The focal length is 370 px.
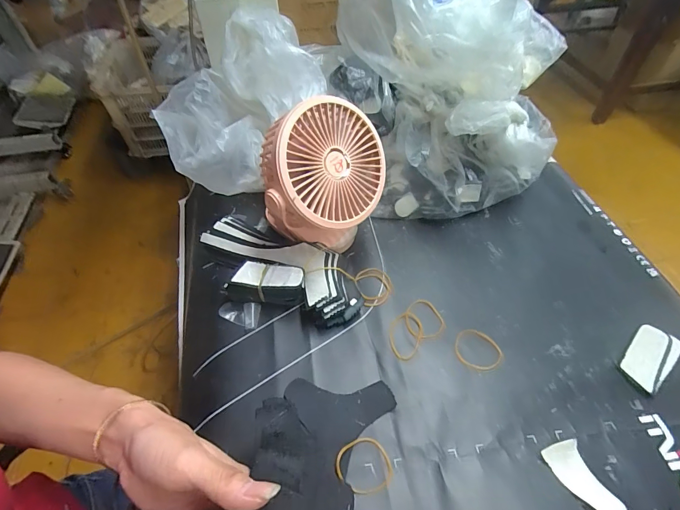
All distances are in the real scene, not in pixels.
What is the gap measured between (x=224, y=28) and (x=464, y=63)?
0.28 metres

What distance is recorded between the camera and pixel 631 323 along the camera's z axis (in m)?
0.38

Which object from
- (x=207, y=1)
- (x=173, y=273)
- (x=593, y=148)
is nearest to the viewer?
(x=207, y=1)

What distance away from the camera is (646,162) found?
1.50 meters

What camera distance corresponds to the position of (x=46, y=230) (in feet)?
4.80

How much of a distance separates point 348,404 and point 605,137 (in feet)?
5.72

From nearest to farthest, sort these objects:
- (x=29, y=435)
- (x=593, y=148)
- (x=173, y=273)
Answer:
(x=29, y=435) < (x=173, y=273) < (x=593, y=148)

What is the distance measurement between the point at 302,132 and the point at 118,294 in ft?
3.90

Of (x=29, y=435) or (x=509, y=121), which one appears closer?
(x=29, y=435)

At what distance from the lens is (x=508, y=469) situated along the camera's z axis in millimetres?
302

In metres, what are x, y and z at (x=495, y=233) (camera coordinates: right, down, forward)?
(0.192, -0.026, 0.461)

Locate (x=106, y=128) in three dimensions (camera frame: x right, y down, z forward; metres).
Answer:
(-1.041, -0.563, 1.659)

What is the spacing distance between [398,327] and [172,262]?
1199 mm

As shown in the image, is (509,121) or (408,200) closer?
(509,121)

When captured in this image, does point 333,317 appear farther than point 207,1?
No

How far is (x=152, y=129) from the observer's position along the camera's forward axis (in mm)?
1324

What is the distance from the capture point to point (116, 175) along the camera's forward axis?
63.50 inches

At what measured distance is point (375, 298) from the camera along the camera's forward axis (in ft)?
1.33

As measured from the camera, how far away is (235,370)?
14.16 inches

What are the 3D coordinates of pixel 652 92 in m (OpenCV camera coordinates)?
(1.344, -0.697, 1.601)

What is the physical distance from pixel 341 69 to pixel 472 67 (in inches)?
6.39

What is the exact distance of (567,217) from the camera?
0.47 metres

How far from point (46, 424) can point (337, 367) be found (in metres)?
0.23
